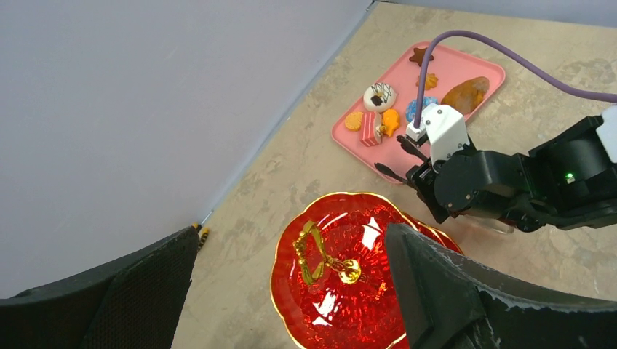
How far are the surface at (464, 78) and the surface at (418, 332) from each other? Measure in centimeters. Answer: Somewhere around 62.5 centimeters.
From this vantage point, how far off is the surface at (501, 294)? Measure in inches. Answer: Depth: 2.7 inches.
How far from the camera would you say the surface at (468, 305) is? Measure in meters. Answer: 0.078 meters.
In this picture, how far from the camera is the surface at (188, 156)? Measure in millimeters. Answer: The depth is 674 millimeters.
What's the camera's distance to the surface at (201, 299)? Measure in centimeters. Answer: I'd estimate 64.4 centimeters.
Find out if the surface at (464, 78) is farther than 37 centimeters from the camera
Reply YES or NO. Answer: YES
